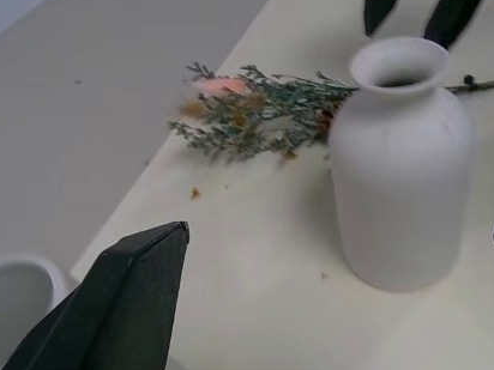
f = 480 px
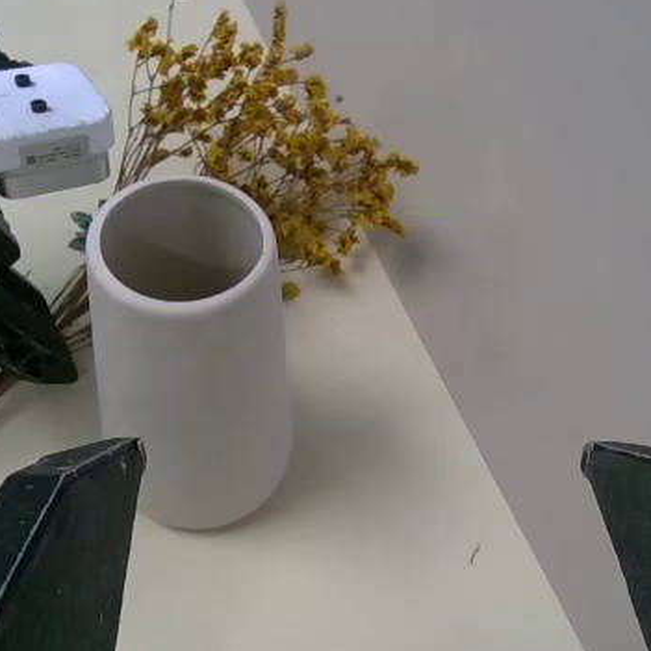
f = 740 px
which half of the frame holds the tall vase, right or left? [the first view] Right
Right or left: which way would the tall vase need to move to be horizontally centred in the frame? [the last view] Right
